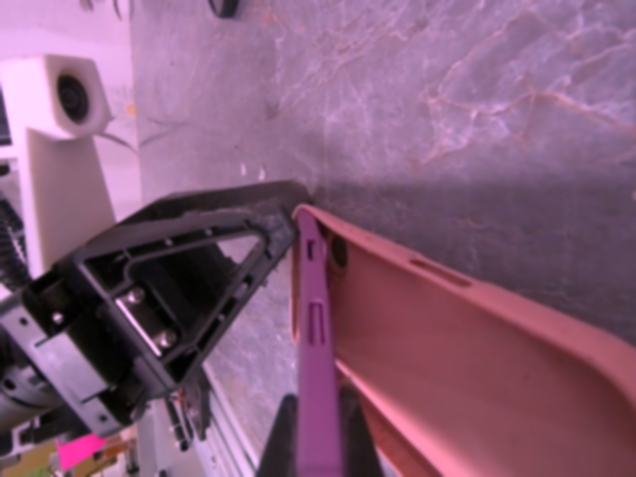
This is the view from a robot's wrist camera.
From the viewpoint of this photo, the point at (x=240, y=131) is 24.6 cm away.
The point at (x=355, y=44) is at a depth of 14.1 cm.
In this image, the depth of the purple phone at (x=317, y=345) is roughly 8.7 cm.
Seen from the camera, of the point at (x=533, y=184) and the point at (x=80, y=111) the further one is the point at (x=80, y=111).
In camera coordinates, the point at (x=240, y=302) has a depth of 15.2 cm.
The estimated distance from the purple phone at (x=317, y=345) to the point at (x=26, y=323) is 11.6 cm.
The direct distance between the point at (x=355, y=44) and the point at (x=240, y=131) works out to 12.6 cm.
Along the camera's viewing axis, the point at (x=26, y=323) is 13.4 cm out.
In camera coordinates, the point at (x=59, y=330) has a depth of 13.5 cm.
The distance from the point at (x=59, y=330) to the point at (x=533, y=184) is 16.3 cm.
